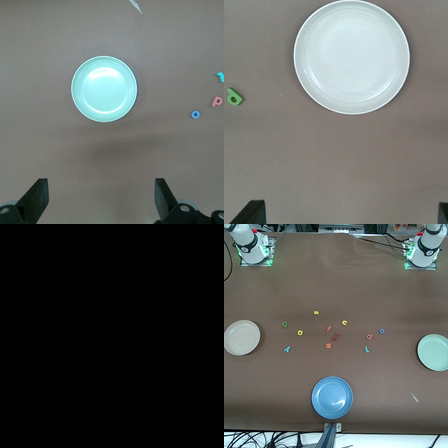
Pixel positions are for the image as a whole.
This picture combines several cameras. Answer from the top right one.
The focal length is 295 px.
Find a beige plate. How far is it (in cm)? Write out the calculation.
Pixel: (351, 55)
Edges: (293, 57), (409, 57)
Size in the image = 409 - 293 = 116 px
Actual size: about 19.9 cm
Distance = focal length * actual size / size in the image = 295 * 19.9 / 116 = 50.6 cm
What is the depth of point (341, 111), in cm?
54.2
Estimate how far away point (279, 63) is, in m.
0.53
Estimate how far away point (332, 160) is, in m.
0.59
